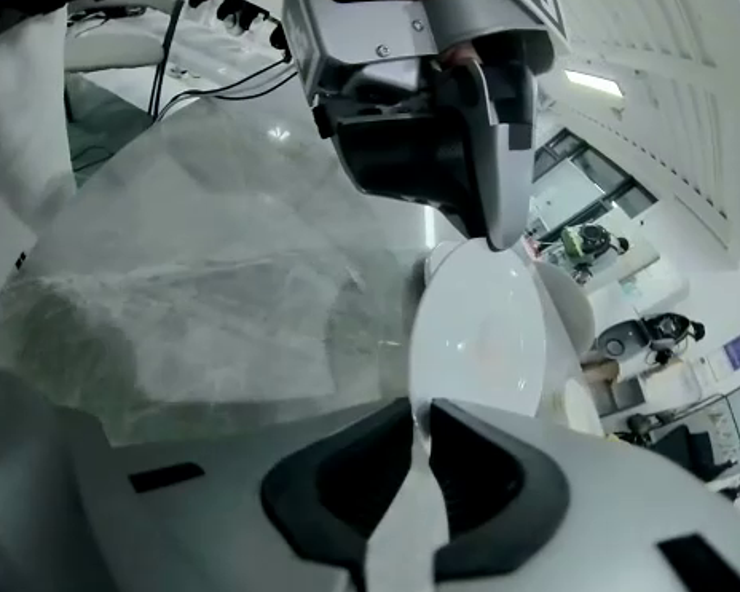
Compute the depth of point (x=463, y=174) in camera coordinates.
12 centimetres from the camera.
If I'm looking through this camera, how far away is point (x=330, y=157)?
I'd estimate 23 centimetres.
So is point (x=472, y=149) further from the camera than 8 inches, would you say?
No.
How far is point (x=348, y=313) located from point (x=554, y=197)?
Roughly 485 centimetres in a straight line.
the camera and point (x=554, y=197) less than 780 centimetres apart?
Yes.
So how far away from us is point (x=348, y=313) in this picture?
Around 16 centimetres.
